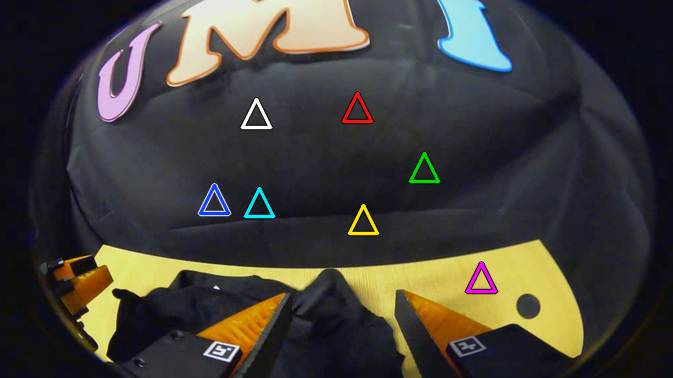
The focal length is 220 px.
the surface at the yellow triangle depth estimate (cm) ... 44.8
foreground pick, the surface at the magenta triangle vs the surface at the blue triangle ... surface at the magenta triangle
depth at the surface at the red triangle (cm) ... 33.6
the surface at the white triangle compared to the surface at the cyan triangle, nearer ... surface at the white triangle
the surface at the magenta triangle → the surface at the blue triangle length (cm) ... 51.3
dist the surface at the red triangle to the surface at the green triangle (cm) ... 17.7
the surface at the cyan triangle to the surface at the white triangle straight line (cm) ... 19.9
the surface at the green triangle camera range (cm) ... 39.2
